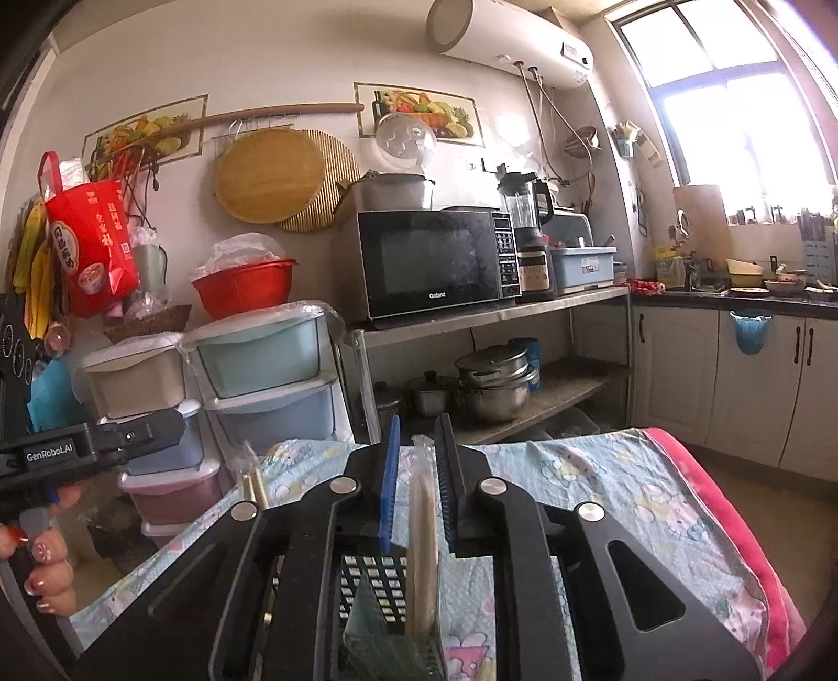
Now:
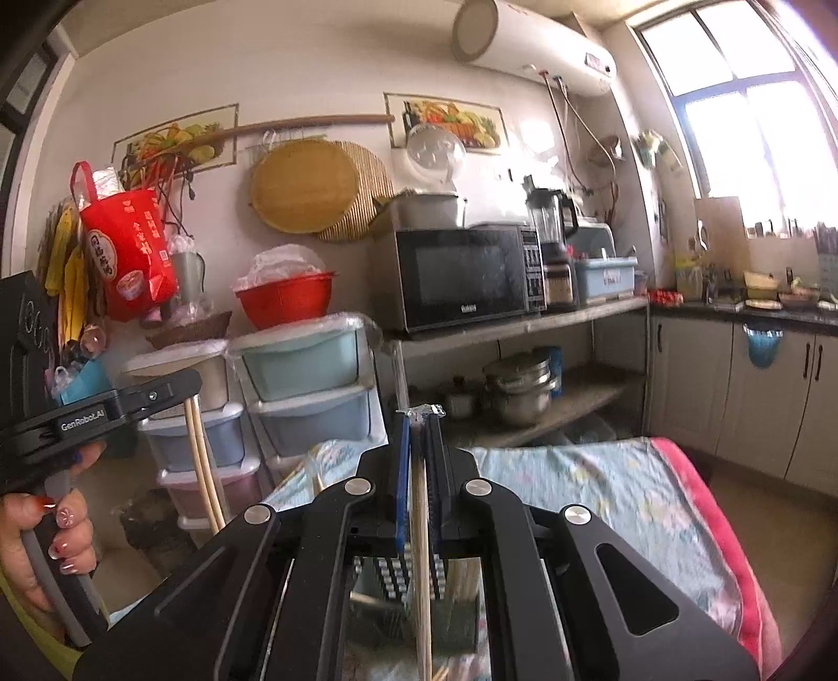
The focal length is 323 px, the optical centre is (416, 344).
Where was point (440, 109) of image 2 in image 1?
[411, 99]
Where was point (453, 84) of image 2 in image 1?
[427, 75]
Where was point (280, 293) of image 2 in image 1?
[237, 281]
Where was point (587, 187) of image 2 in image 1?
[563, 178]
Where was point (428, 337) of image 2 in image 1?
[393, 326]
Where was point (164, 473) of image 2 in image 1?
[124, 476]
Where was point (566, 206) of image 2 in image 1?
[541, 193]
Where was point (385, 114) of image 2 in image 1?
[354, 103]
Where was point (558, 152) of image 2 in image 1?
[533, 144]
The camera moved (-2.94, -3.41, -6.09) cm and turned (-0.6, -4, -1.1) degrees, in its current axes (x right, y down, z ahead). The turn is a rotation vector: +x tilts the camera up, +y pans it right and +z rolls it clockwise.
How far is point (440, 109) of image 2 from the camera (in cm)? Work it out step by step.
Match in image 1: (411, 99)
Lens distortion: too large to triangulate
Depth by eye: about 112.4 cm
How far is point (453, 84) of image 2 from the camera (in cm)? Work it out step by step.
Match in image 1: (427, 75)
Lens distortion: too large to triangulate
Depth by eye: about 112.7 cm
